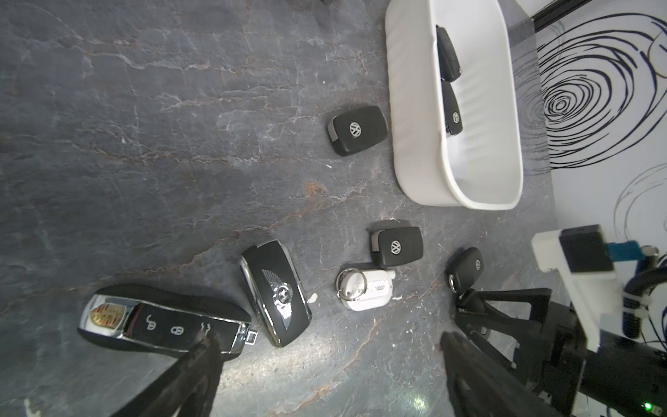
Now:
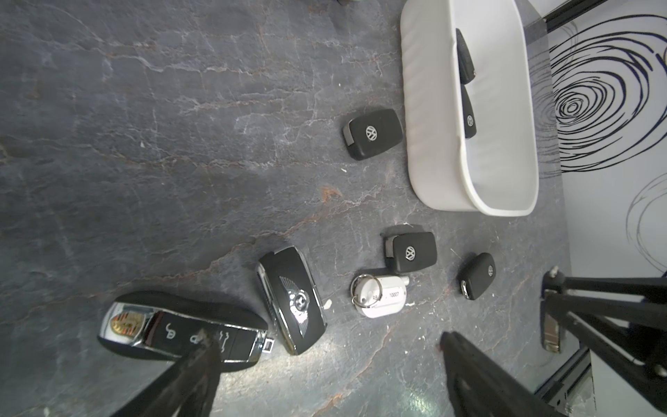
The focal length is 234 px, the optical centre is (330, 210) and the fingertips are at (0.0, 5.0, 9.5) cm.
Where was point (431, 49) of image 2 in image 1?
[414, 46]
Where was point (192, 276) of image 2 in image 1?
[175, 269]
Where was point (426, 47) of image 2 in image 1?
[409, 44]
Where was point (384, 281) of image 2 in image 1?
[369, 275]
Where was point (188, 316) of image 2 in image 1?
[169, 308]
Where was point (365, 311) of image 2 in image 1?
[351, 305]
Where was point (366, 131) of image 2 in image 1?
[350, 128]
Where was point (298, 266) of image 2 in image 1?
[281, 259]
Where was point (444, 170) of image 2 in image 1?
[427, 165]
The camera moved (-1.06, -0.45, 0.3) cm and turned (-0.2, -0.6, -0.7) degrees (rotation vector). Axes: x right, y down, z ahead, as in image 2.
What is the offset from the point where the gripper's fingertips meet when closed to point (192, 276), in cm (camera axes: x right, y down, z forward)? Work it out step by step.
Same point in image 1: (175, 269)
Lens distortion: small
Without the rotation = (175, 269) rotated by (0.2, 0.6, 0.7) degrees = (178, 266)
Parallax in x = 178 - 192 = -14 px
Pixels from centre = 178 - 330 = -152 px
Depth = (focal length * move right - pixels from centre * move ahead) / parallax = (234 * (-1.06) - (-152) * 0.3) / (-14) = (-248.04 - (-45.6)) / (-14) = -202.44 / (-14) = 14.5 cm
Right of the camera ~ -8.6 cm
Down from the camera ~ 3.8 cm
From the fingertips = (right, down, depth) - fingertips = (-8.6, 3.8, 14.5) - (0.0, 5.0, 9.5) = (-8.6, -1.2, 5.0) cm
Between the fingers? no
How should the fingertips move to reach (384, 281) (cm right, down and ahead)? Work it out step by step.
Same point in image 1: (369, 275)
Lens distortion: small
Without the rotation = (369, 275) rotated by (0.2, 0.6, 0.7) degrees = (371, 275)
Parallax in x = 371 - 384 = -13 px
Pixels from centre = 371 - 330 = 41 px
Depth = (focal length * move right - pixels from centre * move ahead) / parallax = (234 * (-1.06) - 41 * 0.3) / (-13) = (-248.04 - 12.3) / (-13) = -260.34 / (-13) = 20.0 cm
Right of the camera ~ 4.6 cm
Down from the camera ~ 5.7 cm
From the fingertips = (right, down, depth) - fingertips = (4.6, 5.7, 20.0) - (0.0, 5.0, 9.5) = (4.6, 0.7, 10.5) cm
Between the fingers? no
